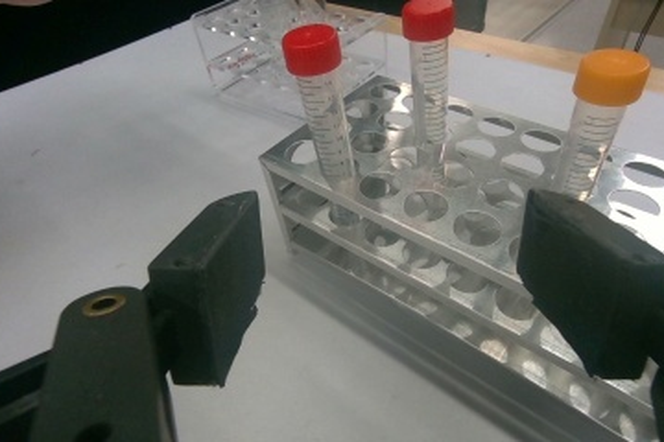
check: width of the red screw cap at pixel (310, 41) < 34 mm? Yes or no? yes
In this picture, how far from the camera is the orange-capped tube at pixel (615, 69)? ~128 mm
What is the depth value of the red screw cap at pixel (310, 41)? ~142 mm
